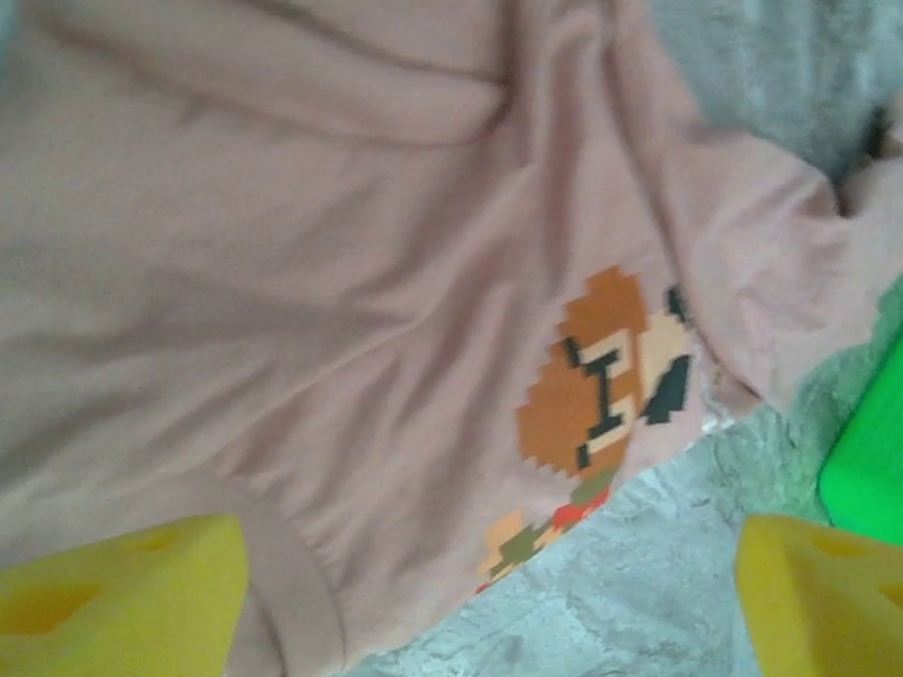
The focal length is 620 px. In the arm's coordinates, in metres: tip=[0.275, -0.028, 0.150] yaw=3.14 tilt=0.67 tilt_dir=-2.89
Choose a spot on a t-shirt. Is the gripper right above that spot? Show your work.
T-shirt: at (286, 253)
Spot straight below the gripper: (236, 337)
Error right in the picture ≈ 0.022 m
Error up in the picture ≈ 0.023 m
Picture right, in the arm's axes = (cos(yaw), sin(yaw)) = (cos(3.14), sin(3.14)) = (-1.000, 0.002)
Picture up, in the arm's axes = (-sin(yaw), cos(yaw)) = (-0.002, -1.000)
Move = error right × picture right + error up × picture up = 0.022 × (-1.000, 0.002) + 0.023 × (-0.002, -1.000) = (-0.022, -0.023) m
Goal = tip + move = (0.275, -0.028) + (-0.022, -0.023) = (0.253, -0.051) m
Length of the move = √((-0.022)² + (-0.023)²) = 0.032 m
Lined up (within 0.02 m)? 0.032 ≥ 0.02, so no
